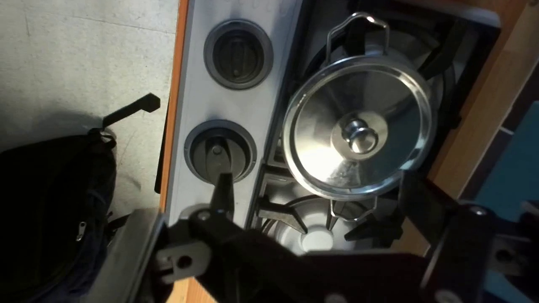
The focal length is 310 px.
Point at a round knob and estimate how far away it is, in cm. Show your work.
Pixel: (360, 135)
Edges: (347, 124), (372, 150)
Span in the image = sqrt((372 - 347)**2 + (150 - 124)**2) = 36 px
True span ~ 2.2 cm
Depth = focal length * true span / span in the image = 310 * 2.2 / 36 = 18.9 cm
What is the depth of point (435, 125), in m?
0.203
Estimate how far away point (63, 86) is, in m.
0.906
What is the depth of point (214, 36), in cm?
21.7
